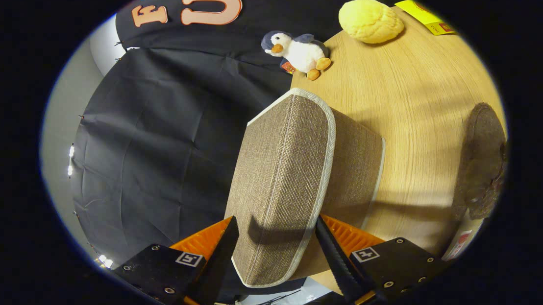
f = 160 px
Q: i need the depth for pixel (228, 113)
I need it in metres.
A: 0.861 m
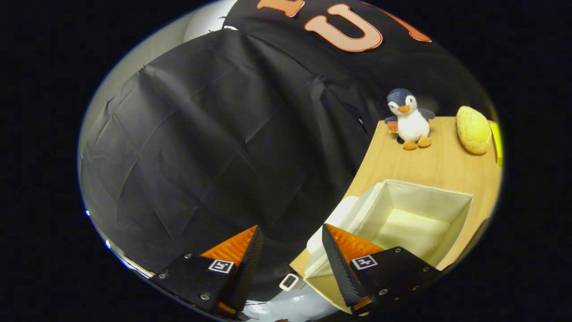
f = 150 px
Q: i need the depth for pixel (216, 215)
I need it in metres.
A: 0.605 m
